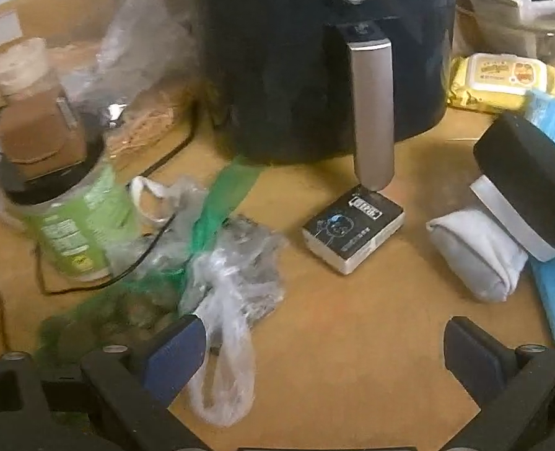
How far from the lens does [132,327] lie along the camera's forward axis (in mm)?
300

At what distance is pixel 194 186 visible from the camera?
0.419 m

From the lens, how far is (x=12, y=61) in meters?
0.276

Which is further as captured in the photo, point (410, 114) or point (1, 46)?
point (1, 46)

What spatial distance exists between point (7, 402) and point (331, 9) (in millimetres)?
322

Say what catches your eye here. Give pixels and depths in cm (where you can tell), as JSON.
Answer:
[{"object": "green jar", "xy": [72, 202], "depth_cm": 31.9}, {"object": "black sponge", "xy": [536, 192], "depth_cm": 28.7}, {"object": "wooden table", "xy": [360, 319], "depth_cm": 32.8}, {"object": "small box", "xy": [352, 230], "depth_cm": 35.4}, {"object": "dark air fryer", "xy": [323, 10], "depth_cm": 31.6}, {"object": "clear plastic bag", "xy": [220, 307]}]

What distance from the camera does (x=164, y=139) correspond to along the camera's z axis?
1.598 ft

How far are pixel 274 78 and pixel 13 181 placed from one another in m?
0.221

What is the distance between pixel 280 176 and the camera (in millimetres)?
435

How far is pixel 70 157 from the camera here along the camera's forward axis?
0.303 m

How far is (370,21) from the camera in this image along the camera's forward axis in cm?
32.6

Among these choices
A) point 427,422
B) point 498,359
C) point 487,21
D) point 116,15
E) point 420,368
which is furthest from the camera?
point 116,15

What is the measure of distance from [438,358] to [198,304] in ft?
0.568

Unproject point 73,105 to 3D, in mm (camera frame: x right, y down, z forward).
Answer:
(-152, -86, 309)

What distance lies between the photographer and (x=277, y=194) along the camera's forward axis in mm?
420

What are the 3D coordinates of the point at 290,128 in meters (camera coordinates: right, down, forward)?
(0.011, -0.085, 0.402)

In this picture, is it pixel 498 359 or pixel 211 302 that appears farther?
pixel 211 302

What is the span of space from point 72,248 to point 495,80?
0.461 metres
